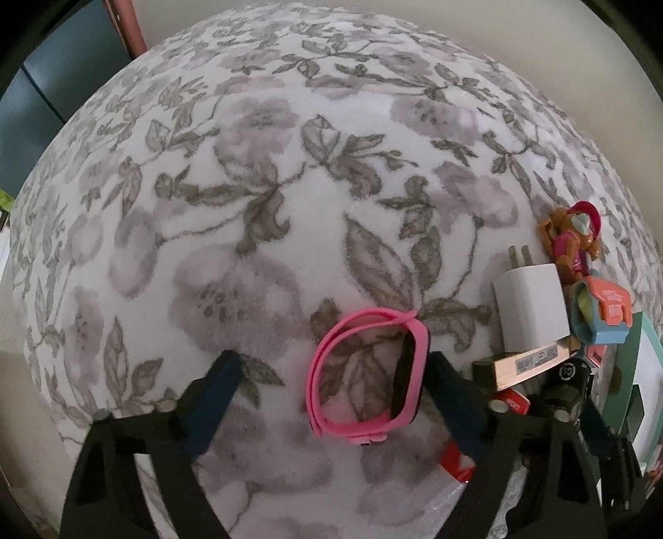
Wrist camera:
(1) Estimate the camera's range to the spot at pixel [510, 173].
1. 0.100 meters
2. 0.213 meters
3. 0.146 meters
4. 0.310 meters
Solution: 3
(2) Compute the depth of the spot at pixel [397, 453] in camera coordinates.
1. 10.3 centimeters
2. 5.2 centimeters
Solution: 1
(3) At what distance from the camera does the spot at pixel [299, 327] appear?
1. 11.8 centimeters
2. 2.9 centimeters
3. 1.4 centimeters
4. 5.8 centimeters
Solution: 1
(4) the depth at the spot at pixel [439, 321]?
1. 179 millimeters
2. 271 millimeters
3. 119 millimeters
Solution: 3
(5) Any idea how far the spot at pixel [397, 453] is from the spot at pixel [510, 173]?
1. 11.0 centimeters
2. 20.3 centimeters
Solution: 2
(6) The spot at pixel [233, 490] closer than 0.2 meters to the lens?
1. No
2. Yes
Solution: 2
